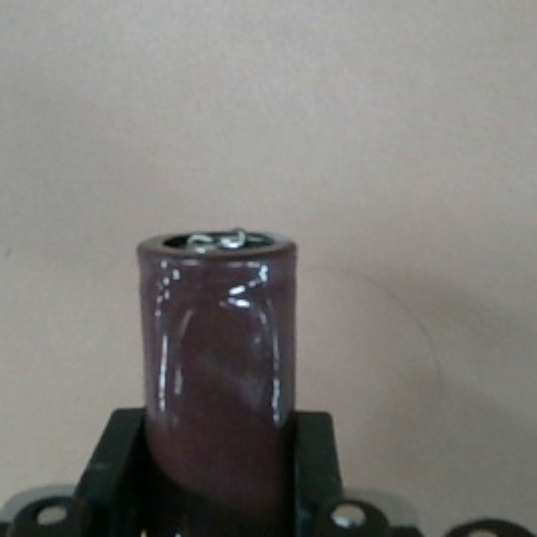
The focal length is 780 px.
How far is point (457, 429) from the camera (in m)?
0.266
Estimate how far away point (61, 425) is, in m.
0.294
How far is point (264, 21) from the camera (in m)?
0.272
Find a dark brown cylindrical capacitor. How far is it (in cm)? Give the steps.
Pixel: (218, 290)
Opposite edges: (145, 407), (292, 407)
Apparent size = 292 - 145 = 147 px
Real size: about 2.8 cm
Distance from the camera = focal length * real size / apparent size = 780 * 2.8 / 147 = 14.9 cm
